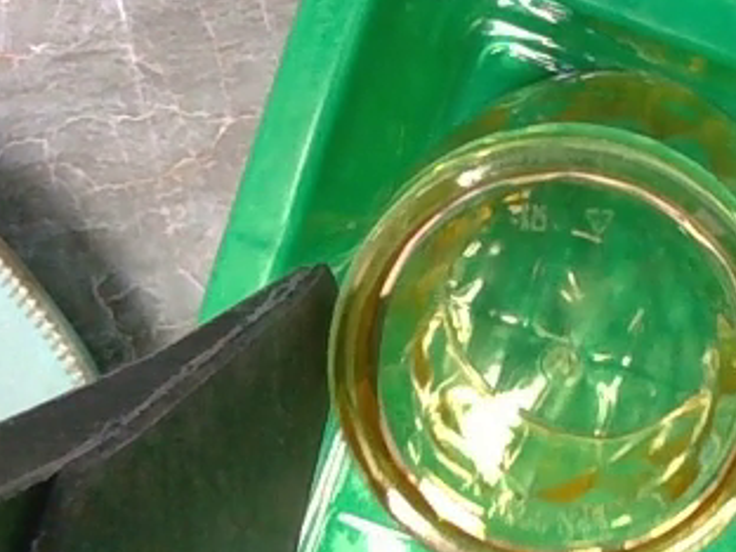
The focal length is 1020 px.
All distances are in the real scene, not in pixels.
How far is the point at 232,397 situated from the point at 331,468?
129 millimetres

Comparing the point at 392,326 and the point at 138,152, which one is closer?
the point at 392,326

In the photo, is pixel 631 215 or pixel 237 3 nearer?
pixel 631 215

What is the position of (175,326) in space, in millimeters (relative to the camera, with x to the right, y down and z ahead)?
(-41, 11, 250)

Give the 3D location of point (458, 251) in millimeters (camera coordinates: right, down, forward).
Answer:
(12, -3, 135)

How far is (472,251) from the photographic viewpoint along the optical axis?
135mm

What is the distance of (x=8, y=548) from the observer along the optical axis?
77 millimetres

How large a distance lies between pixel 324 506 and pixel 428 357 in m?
0.11

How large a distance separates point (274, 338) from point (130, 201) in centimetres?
13.0

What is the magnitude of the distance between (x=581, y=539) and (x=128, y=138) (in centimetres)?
15.1

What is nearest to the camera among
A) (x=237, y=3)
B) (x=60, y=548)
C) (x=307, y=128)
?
(x=60, y=548)

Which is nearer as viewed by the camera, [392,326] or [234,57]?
[392,326]

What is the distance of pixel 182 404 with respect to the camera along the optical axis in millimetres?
104

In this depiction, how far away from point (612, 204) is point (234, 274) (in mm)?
72

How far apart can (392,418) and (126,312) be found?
0.412ft

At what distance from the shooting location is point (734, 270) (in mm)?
124

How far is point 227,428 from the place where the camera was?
0.372 ft

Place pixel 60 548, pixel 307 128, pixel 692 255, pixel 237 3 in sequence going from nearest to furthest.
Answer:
pixel 60 548
pixel 692 255
pixel 307 128
pixel 237 3

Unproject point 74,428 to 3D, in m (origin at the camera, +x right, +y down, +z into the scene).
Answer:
(-0.024, 0.013, 0.098)

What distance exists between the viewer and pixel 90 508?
87 millimetres

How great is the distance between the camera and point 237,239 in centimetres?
17.7

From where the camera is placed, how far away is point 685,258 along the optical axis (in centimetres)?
12.6

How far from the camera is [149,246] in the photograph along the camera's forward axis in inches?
9.77
